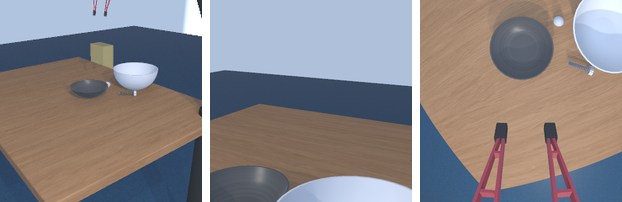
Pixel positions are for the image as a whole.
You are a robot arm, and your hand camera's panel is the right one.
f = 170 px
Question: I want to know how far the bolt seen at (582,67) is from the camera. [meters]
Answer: ~0.390 m

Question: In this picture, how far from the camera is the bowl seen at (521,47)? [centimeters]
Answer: ~40.5 cm

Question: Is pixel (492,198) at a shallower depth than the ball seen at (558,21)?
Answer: no

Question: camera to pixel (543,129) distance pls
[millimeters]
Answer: ~486 mm

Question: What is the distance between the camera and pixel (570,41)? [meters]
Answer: ~0.386 m

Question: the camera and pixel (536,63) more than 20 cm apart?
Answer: yes

